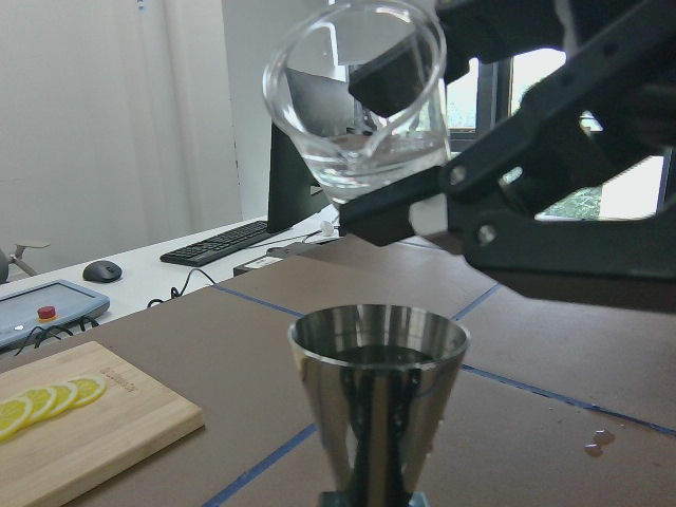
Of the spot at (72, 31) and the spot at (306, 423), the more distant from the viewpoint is the spot at (72, 31).
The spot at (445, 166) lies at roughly 126mm from the camera.
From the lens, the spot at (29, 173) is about 2311mm away.
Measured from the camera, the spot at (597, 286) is 105mm away.
